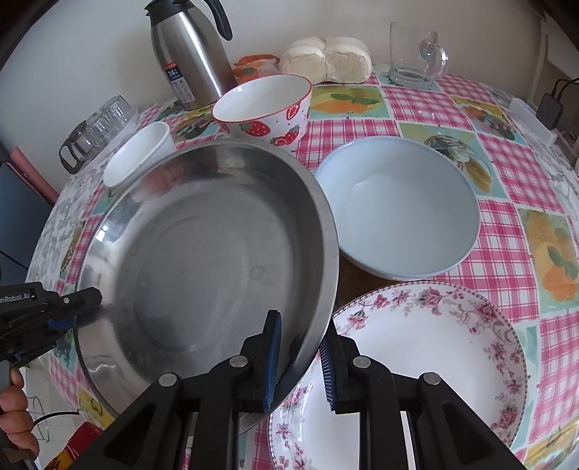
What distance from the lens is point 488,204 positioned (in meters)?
0.170

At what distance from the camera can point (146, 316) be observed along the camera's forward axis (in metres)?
0.157

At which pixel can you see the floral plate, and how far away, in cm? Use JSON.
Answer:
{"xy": [423, 353], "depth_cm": 12.3}

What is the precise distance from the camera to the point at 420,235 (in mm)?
146

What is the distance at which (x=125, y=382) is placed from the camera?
0.126 metres

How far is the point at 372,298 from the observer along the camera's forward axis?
130 millimetres

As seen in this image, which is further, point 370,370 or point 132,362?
point 132,362

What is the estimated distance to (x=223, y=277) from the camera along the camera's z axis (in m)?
0.157

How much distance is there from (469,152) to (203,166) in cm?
29.7

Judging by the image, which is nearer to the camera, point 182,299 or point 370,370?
point 370,370

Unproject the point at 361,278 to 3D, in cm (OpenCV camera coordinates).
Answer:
(5.4, 3.2, 16.7)

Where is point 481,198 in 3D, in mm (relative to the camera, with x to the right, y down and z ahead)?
(193, -43, 175)

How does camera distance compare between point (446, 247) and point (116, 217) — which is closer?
point (446, 247)

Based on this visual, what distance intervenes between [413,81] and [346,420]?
18.30 inches

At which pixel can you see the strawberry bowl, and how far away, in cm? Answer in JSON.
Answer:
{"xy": [264, 102], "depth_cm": 27.5}

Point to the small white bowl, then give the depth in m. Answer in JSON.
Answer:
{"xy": [138, 153], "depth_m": 0.285}

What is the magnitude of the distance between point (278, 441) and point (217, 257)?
133 millimetres

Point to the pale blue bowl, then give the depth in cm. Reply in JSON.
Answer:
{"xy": [400, 205], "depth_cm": 16.3}

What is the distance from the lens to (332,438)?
10.7 cm

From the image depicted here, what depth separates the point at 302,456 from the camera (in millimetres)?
98

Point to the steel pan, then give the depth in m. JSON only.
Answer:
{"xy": [200, 262], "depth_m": 0.167}

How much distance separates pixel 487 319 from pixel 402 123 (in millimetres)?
243
